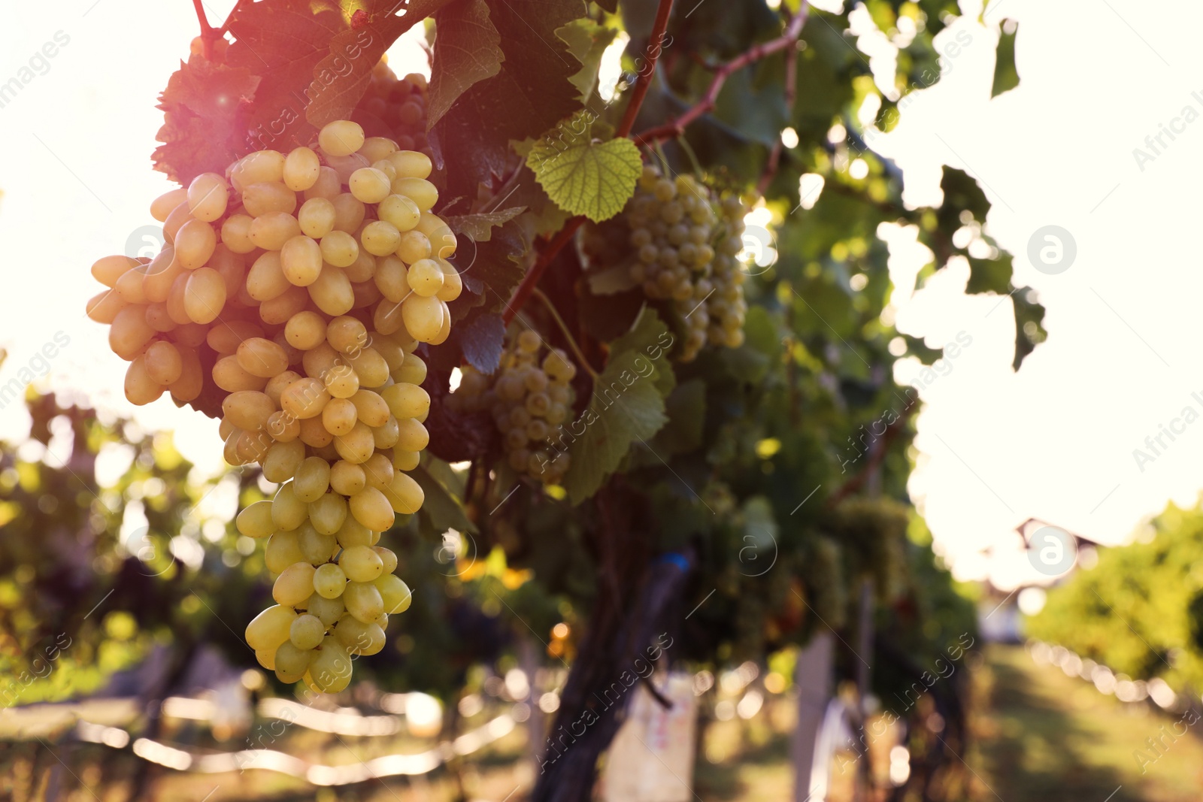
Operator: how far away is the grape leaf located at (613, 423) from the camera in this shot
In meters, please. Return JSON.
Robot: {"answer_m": 0.713}
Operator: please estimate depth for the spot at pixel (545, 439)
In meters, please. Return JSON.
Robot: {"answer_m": 0.723}
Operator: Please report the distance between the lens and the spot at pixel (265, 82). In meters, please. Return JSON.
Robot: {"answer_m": 0.503}
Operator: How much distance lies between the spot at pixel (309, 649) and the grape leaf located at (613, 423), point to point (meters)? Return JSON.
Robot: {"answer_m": 0.291}
